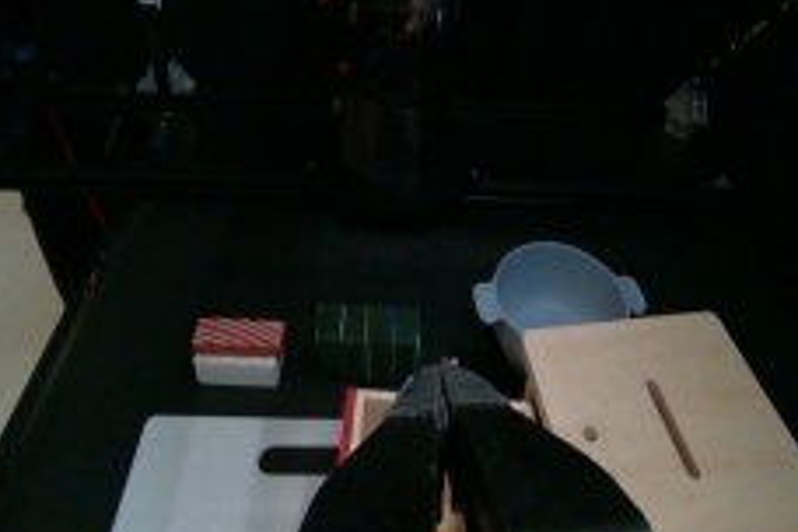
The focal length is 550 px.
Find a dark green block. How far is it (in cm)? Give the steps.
Location: (369, 330)
Opposite edges: (316, 343), (417, 347)
Size in the image = √((417 - 316)² + (347 - 343)²) = 101 px
Physical size ≈ 8.8 cm
Distance = focal length × physical size / size in the image = 550 × 8.8 / 101 = 47.9 cm
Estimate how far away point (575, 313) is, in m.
0.548
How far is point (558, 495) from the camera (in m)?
0.083
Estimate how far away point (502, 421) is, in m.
0.107
